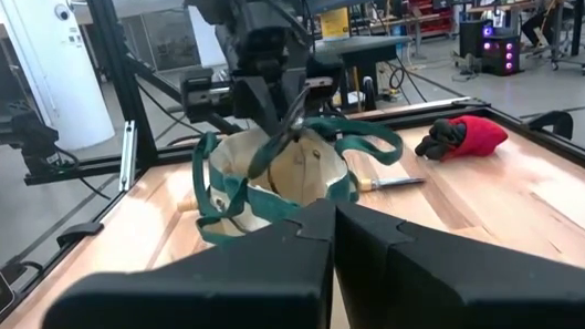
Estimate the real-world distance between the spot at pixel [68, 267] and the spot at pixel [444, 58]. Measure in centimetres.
518.3 centimetres
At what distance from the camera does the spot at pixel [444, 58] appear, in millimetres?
4811 millimetres
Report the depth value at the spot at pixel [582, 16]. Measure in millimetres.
3742 millimetres
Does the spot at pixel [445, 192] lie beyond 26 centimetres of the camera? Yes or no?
yes
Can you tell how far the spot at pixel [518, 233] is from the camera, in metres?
0.385 metres
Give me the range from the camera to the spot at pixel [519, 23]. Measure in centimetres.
406.4 centimetres
